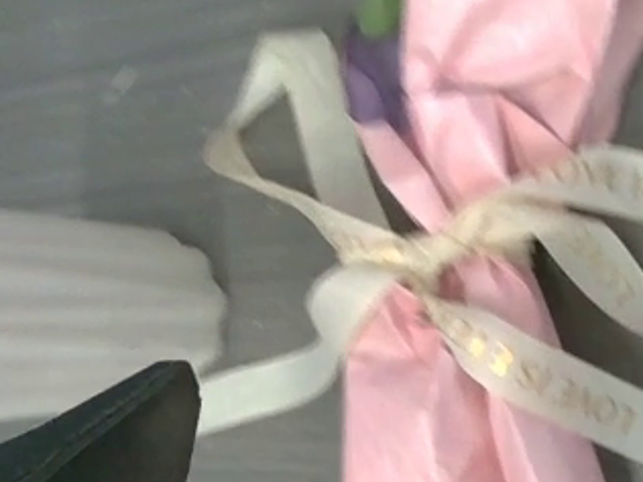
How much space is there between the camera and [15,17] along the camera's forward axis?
0.504 meters

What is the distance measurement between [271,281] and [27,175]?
162 mm

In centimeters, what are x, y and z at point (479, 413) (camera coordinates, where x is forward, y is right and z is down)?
(32.0, 5.9, 6.4)

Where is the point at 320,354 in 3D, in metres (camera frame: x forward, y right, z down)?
(0.393, 0.001, 0.051)

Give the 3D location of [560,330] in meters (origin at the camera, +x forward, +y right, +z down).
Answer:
(0.342, 0.096, 0.036)

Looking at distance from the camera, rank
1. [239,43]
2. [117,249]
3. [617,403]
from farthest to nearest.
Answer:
1. [239,43]
2. [117,249]
3. [617,403]

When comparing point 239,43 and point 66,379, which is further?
point 239,43

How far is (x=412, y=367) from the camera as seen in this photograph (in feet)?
1.082

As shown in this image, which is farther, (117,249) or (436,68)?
(117,249)

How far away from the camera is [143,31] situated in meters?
0.459

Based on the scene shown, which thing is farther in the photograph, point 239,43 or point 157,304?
point 239,43

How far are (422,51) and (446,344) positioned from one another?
0.107 meters

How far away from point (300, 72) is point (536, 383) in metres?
0.183

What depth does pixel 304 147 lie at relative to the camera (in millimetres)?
404

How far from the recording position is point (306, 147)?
40.0 cm

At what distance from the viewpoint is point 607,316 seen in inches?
13.11

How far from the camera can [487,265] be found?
322mm

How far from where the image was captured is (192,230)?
0.435 m

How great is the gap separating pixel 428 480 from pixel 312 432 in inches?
3.18

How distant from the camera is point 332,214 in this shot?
342 mm

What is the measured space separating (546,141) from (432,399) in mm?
103

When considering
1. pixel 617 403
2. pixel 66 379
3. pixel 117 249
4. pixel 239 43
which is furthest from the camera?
pixel 239 43

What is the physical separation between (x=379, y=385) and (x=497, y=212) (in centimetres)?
8.1
